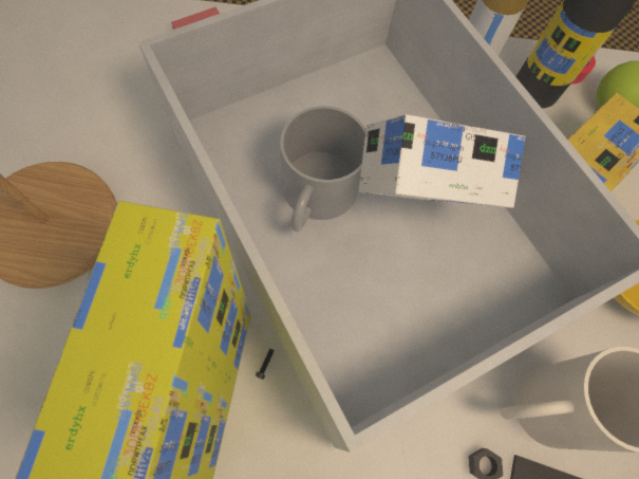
Input: How much distance separates the camera from the nut at [494, 465]?
Output: about 411 mm
Input: How much distance separates the camera from the spot at [546, 442]?
Output: about 413 mm
Input: How much distance separates the camera from the spot at [242, 327]?
Output: about 413 mm
